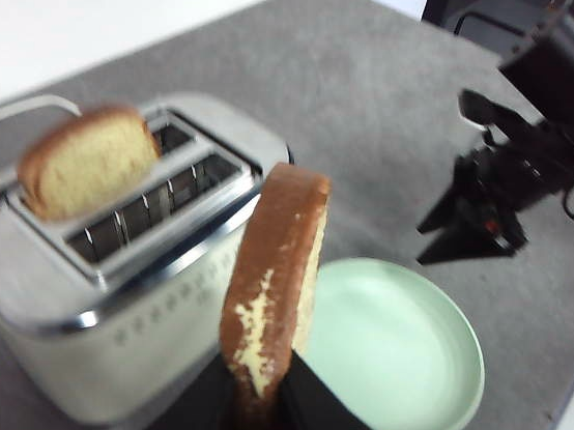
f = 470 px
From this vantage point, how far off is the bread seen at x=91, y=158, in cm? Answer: around 33.7 centimeters
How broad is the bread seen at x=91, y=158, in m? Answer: around 0.059 meters
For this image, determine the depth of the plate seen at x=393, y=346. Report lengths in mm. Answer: around 486 millimeters
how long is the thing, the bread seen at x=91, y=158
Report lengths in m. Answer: around 0.099 meters
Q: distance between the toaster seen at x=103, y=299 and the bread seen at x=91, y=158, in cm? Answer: around 11.1 centimeters
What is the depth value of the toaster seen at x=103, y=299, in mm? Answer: around 286 millimeters
